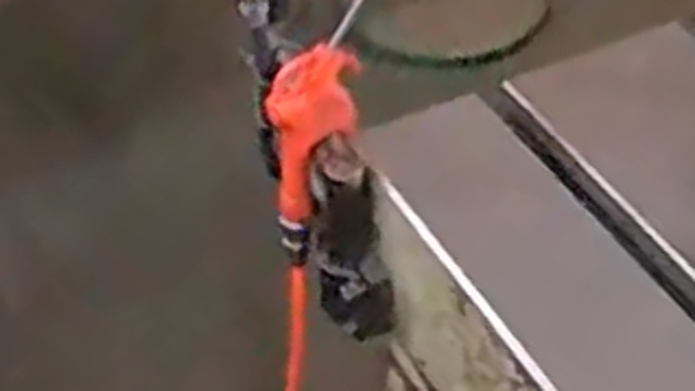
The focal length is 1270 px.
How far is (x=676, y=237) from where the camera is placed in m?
0.811

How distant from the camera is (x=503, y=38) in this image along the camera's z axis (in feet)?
7.717

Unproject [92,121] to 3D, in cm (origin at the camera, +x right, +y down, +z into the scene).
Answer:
(-43.5, -12.7, 214.5)

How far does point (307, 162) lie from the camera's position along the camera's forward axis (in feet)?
2.863

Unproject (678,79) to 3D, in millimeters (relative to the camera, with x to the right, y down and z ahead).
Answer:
(235, -82, 913)

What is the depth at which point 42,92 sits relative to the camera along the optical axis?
220.3cm

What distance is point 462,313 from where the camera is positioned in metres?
0.810

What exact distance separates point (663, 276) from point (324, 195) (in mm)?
241

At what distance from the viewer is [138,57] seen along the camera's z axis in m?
2.197

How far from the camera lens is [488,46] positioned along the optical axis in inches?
92.49

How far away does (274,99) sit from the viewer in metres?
0.843

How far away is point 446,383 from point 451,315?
5.9cm

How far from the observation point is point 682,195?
83.6cm

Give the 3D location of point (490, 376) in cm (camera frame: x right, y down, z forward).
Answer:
(9.0, 11.5, 80.3)
